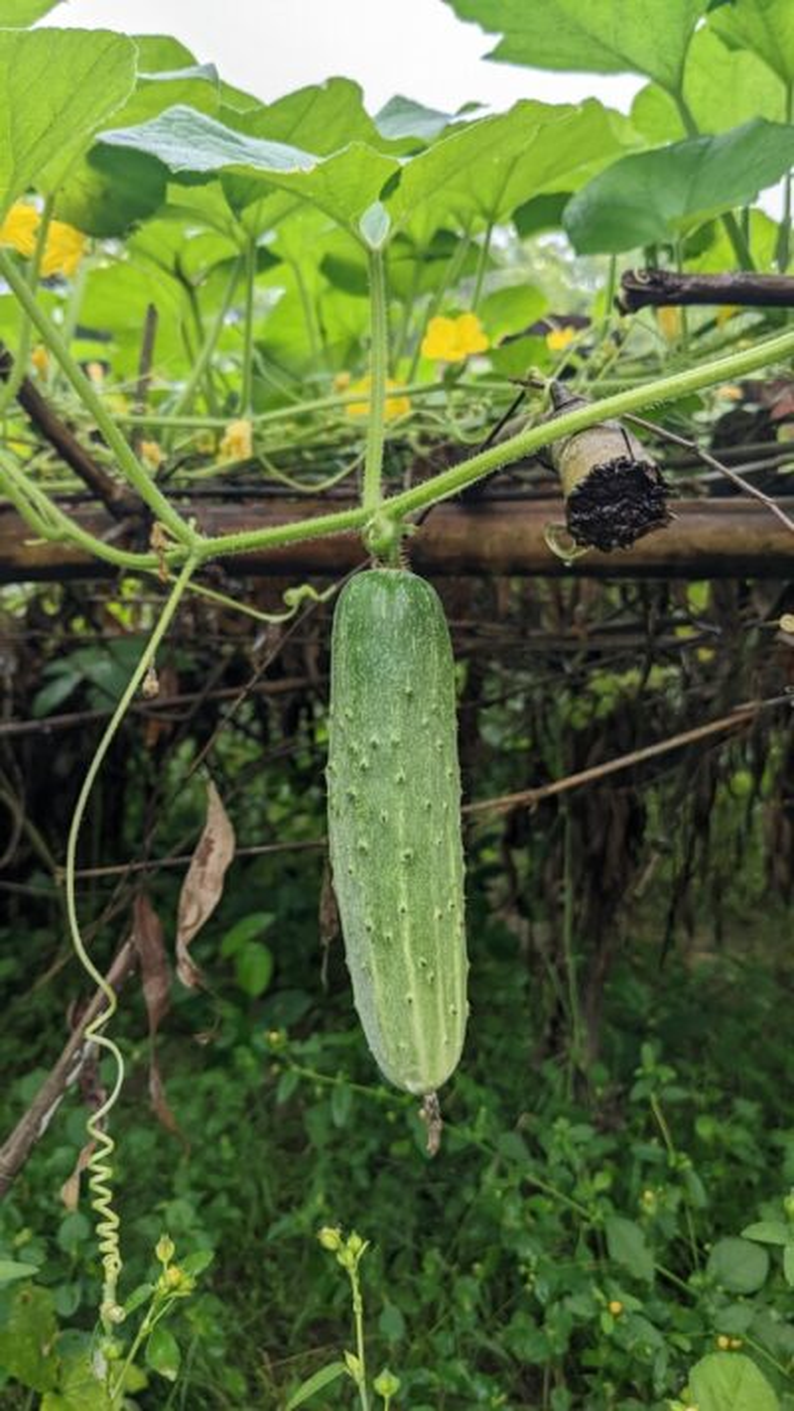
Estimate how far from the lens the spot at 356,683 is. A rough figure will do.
Around 55 centimeters.
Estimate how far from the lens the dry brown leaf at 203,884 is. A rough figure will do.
Around 62 centimeters.
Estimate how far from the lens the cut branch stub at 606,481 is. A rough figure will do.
Around 49 centimeters.
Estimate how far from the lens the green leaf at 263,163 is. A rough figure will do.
Around 54 centimeters.
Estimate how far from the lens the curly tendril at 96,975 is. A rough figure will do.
Around 62 centimeters.
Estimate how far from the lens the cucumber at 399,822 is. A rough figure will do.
Around 54 centimeters.
